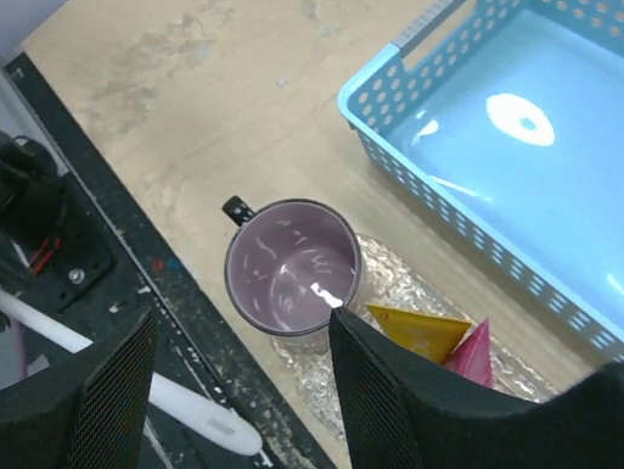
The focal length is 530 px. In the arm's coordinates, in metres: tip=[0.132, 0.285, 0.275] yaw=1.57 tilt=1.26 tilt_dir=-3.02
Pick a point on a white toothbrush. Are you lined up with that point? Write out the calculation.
White toothbrush: pixel (190, 407)
Where the gripper would land if lowered straight down: (376, 407)
Gap right in the picture ≈ -0.065 m
Gap up in the picture ≈ -0.012 m
Picture right, in the arm's axes = (cos(yaw), sin(yaw)) = (cos(1.57), sin(1.57)) = (0.001, 1.000)
Picture up, in the arm's axes = (-sin(yaw), cos(yaw)) = (-1.000, 0.001)
Move = gap right · picture right + gap up · picture up = -0.065 · (0.001, 1.000) + (-0.012) · (-1.000, 0.001) = (0.012, -0.065) m
Target = tip + move = (0.132, 0.285) + (0.012, -0.065) = (0.144, 0.220) m
Distance to move = √(0.012² + (-0.065)²) = 0.066 m
Lined up (within 0.02 m)? 0.066 ≥ 0.02, so no
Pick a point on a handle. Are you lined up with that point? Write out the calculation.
Handle: pixel (437, 12)
Where the gripper would land if lowered straight down: (376, 407)
Gap right in the picture ≈ 0.089 m
Gap up in the picture ≈ 0.253 m
Picture right, in the arm's axes = (cos(yaw), sin(yaw)) = (cos(1.57), sin(1.57)) = (0.001, 1.000)
Picture up, in the arm's axes = (-sin(yaw), cos(yaw)) = (-1.000, 0.001)
Move = gap right · picture right + gap up · picture up = 0.089 · (0.001, 1.000) + 0.253 · (-1.000, 0.001) = (-0.253, 0.089) m
Target = tip + move = (0.132, 0.285) + (-0.253, 0.089) = (-0.121, 0.374) m
Distance to move = √((-0.253)² + 0.089²) = 0.268 m
Lined up (within 0.02 m)? 0.268 ≥ 0.02, so no
